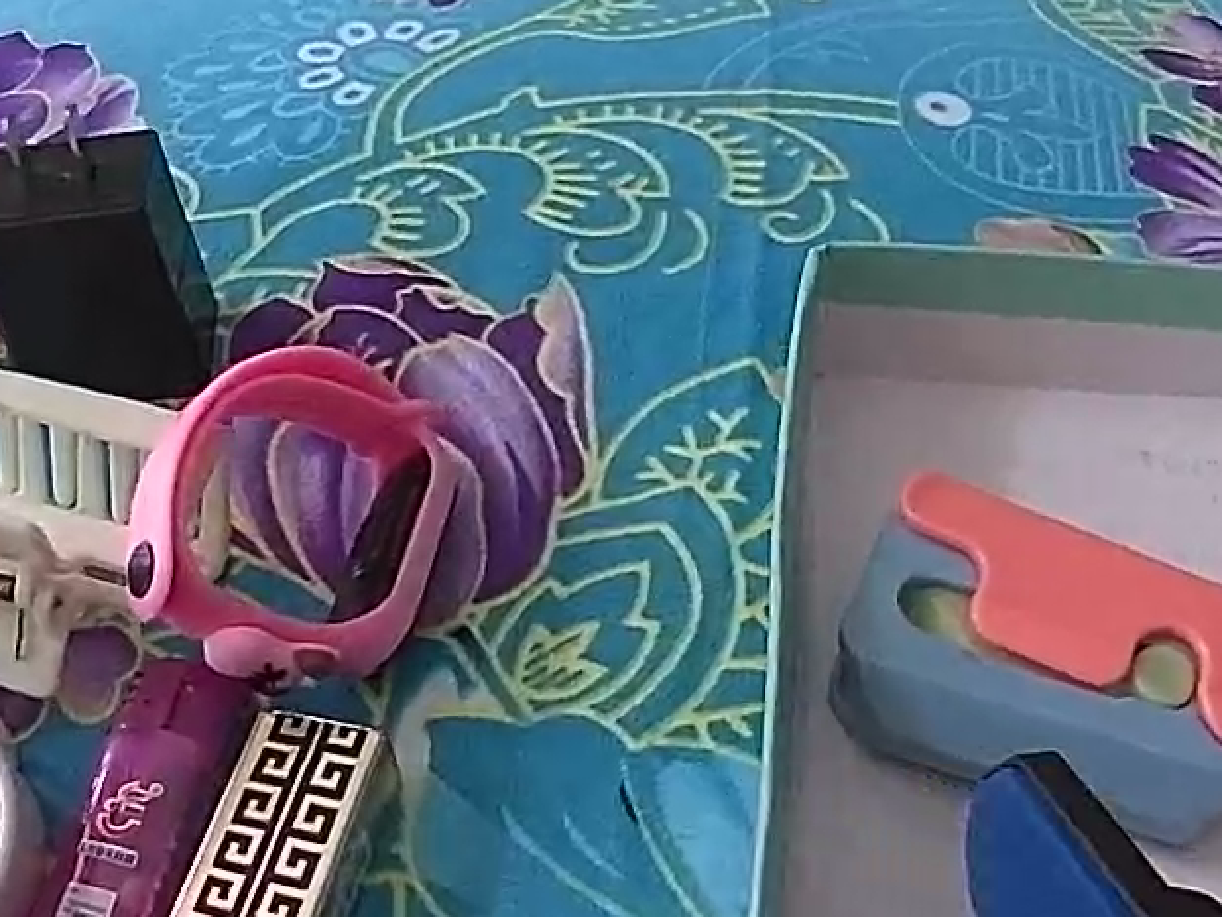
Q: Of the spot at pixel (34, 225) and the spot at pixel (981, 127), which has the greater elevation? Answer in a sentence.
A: The one that's higher is the spot at pixel (34, 225).
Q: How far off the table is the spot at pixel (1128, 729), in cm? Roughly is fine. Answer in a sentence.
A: The spot at pixel (1128, 729) is 2 cm above the table.
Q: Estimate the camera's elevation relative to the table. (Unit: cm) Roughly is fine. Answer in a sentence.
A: The lens's height over the table is 16 cm.
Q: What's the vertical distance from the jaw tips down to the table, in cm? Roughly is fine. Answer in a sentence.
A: The fingertips are 5 cm off the table.
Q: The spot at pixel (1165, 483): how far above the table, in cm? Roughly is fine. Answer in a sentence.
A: Relative to the table, the height of the spot at pixel (1165, 483) is 0 cm.
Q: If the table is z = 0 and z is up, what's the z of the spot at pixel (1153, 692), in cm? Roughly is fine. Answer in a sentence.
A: The spot at pixel (1153, 692) is 2 cm above the table.
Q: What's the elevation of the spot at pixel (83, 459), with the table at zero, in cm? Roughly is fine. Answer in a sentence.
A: The spot at pixel (83, 459) is 2 cm above the table.
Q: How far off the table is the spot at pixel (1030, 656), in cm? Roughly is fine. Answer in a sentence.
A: Measured up from the table, the spot at pixel (1030, 656) is at 2 cm.
